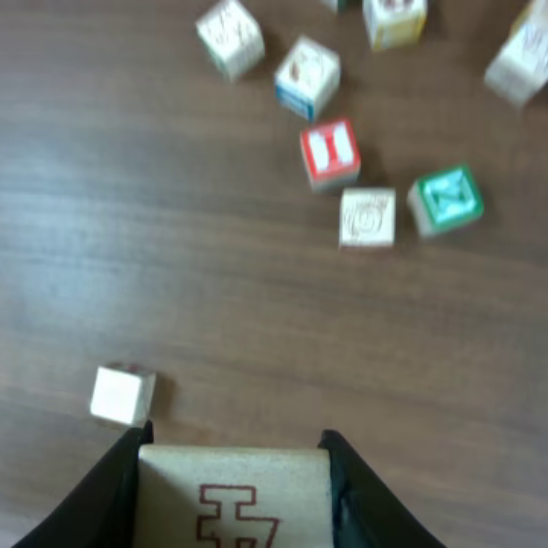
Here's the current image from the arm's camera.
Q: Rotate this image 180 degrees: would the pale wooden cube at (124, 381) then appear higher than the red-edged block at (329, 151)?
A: Yes.
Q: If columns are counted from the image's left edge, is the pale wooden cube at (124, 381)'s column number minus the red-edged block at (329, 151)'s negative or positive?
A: Negative.
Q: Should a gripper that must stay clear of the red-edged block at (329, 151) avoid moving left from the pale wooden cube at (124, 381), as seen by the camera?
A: No.
